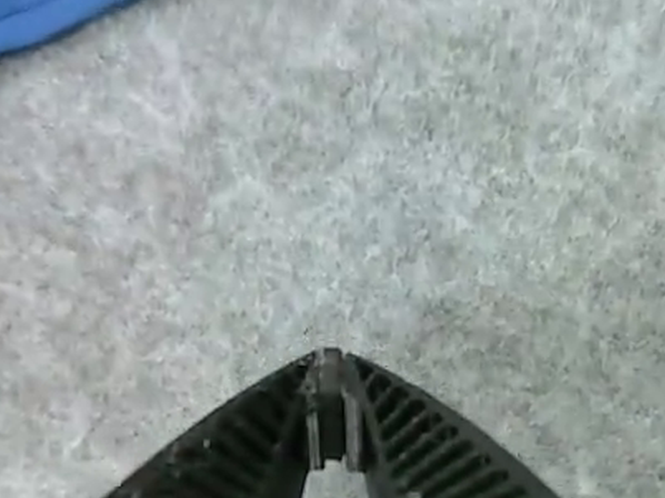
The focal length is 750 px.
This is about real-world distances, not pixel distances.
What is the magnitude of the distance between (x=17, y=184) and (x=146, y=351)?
4.2cm

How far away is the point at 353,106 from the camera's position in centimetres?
15.1

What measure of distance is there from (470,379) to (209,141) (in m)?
0.071

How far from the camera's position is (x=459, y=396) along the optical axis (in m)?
0.153

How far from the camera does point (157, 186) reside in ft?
0.501

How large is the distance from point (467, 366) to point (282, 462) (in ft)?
0.193

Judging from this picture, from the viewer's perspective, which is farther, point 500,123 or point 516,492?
point 500,123

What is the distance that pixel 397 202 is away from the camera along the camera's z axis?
0.498 ft

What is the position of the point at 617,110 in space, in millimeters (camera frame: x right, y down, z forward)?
(58, -28, 150)

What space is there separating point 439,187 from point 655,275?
1.88 inches

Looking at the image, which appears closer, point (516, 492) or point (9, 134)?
point (516, 492)

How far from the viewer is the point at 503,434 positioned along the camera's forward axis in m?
0.153

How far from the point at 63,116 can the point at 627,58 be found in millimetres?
114

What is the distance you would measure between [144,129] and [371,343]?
62 mm

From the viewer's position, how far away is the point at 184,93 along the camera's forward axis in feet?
0.498

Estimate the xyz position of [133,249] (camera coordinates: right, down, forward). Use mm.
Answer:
(-40, 0, 153)

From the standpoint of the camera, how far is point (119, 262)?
0.503ft

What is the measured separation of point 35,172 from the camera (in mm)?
153

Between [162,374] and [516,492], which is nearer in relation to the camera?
[516,492]

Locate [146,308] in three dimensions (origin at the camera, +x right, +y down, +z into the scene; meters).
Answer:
(-0.037, 0.012, 0.153)

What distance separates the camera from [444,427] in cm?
10.7
